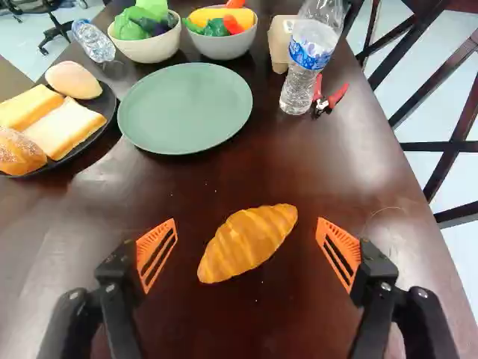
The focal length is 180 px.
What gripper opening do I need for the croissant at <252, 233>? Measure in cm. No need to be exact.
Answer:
6cm.
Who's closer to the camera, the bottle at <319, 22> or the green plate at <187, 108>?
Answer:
The bottle.
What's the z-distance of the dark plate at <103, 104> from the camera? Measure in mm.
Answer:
351mm.
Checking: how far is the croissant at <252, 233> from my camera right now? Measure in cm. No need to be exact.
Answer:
20cm.
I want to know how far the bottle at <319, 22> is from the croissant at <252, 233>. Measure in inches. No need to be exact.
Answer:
11in.
